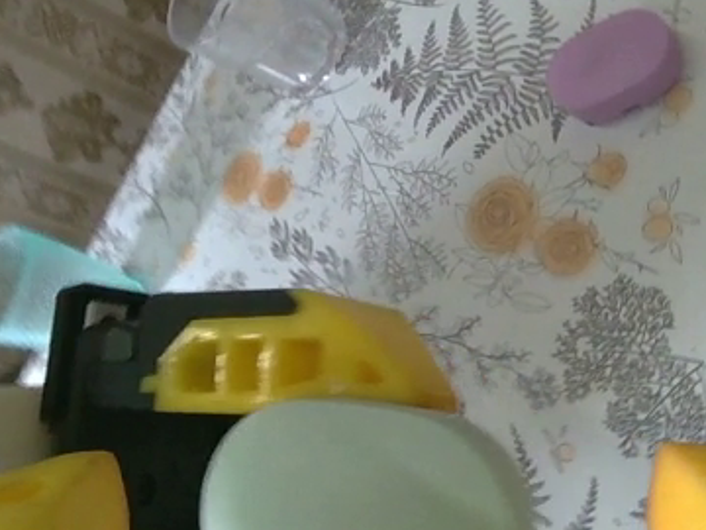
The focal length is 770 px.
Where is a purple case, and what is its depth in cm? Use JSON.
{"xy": [622, 61], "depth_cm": 33.8}
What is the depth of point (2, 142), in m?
0.641
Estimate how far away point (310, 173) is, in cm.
48.5
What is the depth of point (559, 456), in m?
0.321
